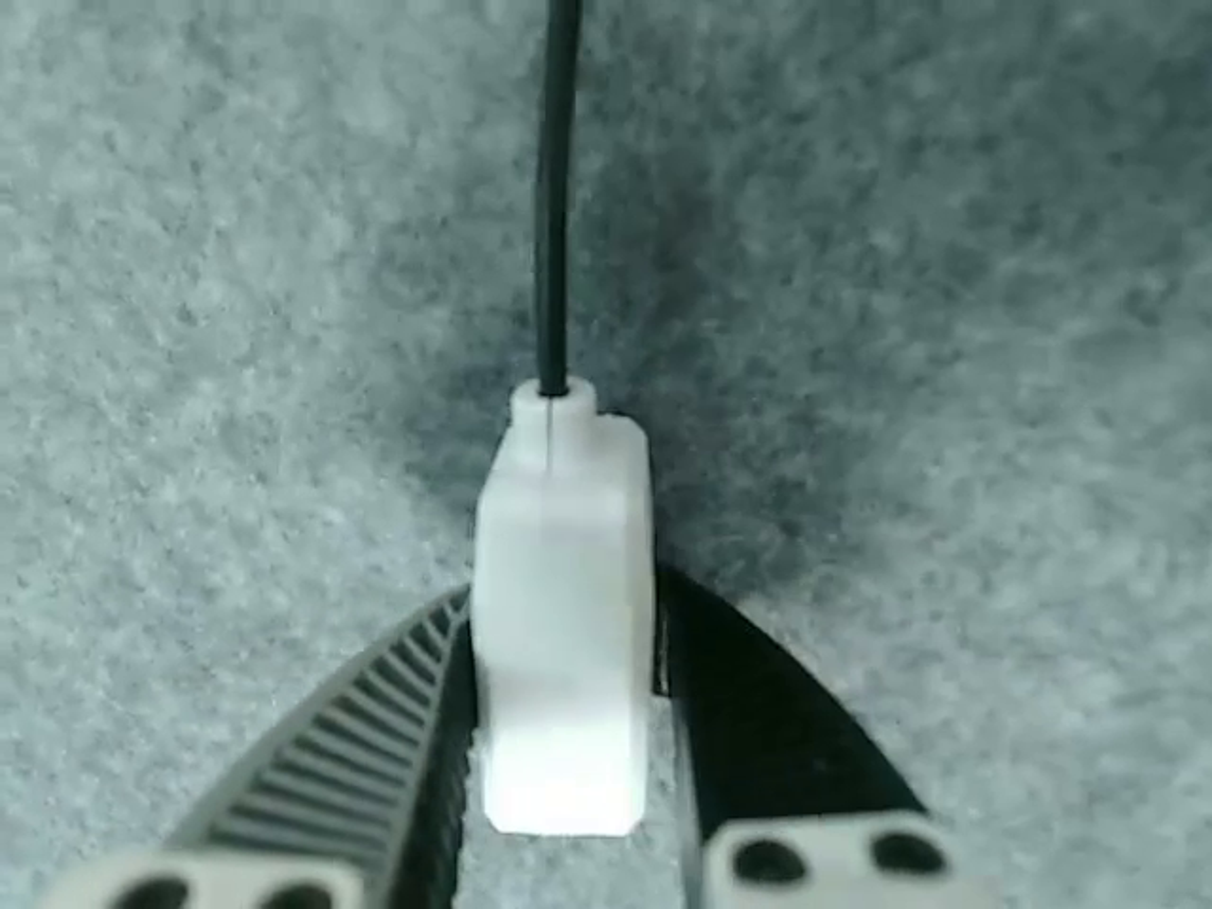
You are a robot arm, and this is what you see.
Can you estimate how wide the white connector actually is? Reply in plain English. -> Around 2.3 cm across.
Estimate depth: the white connector. Reply in plain English. -> Around 9.9 cm.
